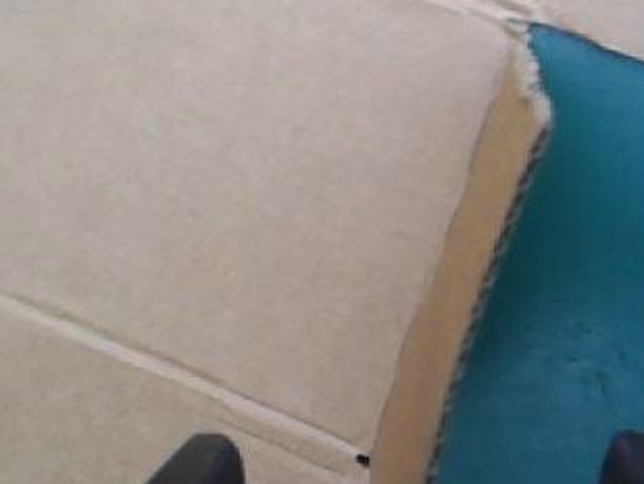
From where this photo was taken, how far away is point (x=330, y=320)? 22.7 centimeters
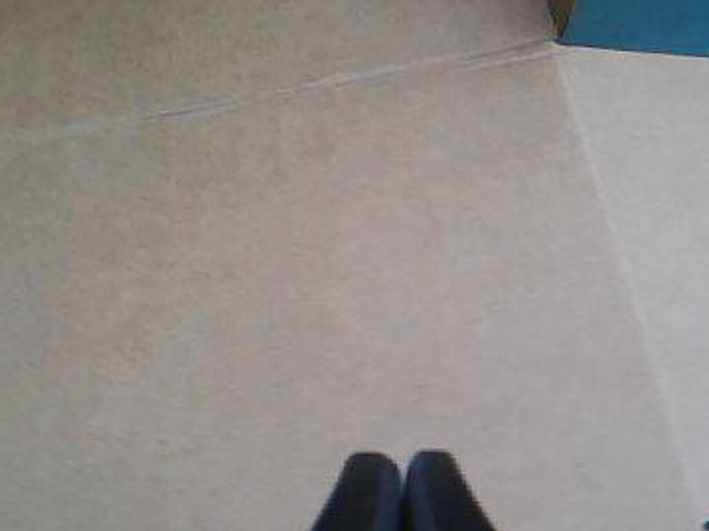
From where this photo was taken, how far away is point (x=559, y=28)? 36.1 centimeters
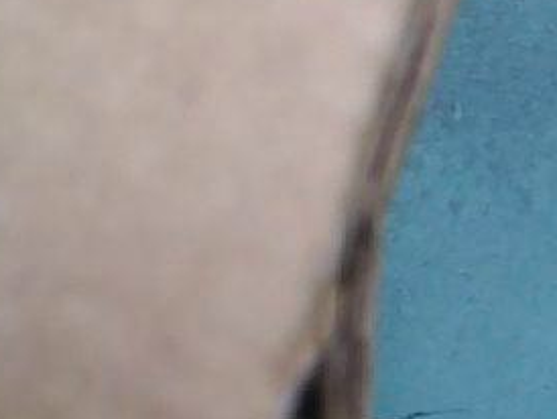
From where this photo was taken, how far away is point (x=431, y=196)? 24.9 centimeters
